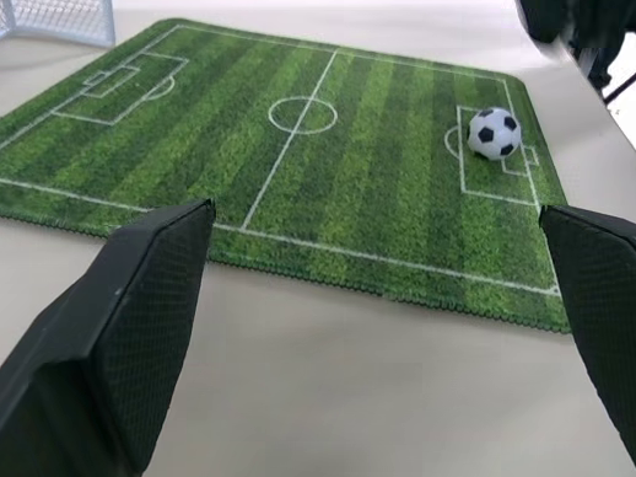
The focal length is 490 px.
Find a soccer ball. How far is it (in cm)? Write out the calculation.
Pixel: (495, 130)
Edge pixels: (475, 115), (512, 152)
Size in the image = sqrt((512 - 475)**2 + (152 - 115)**2) = 52 px
Real size ~ 2.3 cm
Depth = focal length * real size / size in the image = 490 * 2.3 / 52 = 21.7 cm
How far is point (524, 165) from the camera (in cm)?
22.2
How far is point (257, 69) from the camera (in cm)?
27.7
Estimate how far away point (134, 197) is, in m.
0.178
